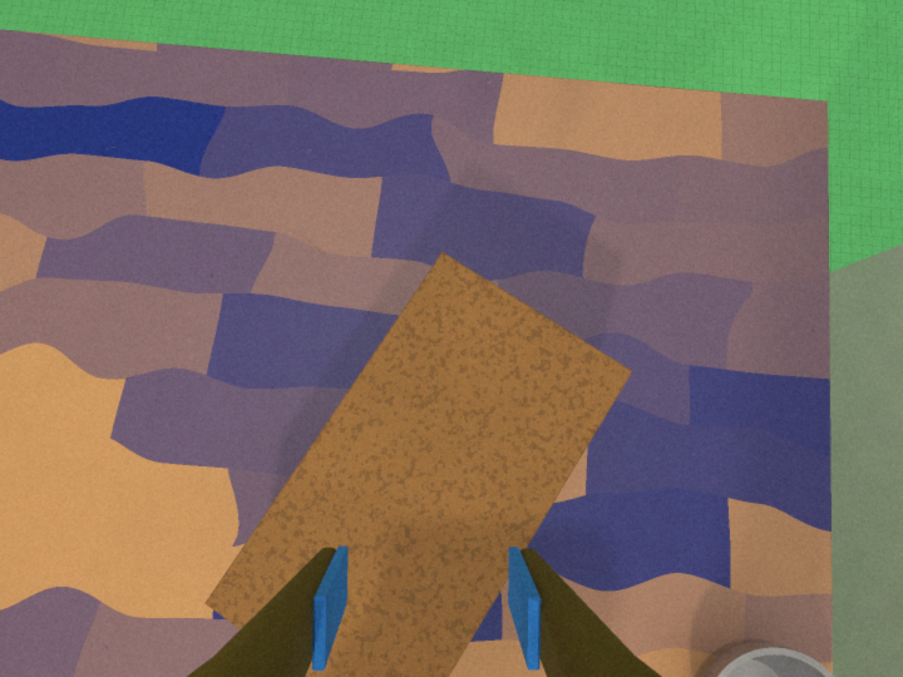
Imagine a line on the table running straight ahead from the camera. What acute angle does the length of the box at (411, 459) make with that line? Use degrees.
33

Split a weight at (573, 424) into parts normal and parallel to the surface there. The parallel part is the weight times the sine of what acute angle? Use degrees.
0

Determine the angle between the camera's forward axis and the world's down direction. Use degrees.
9

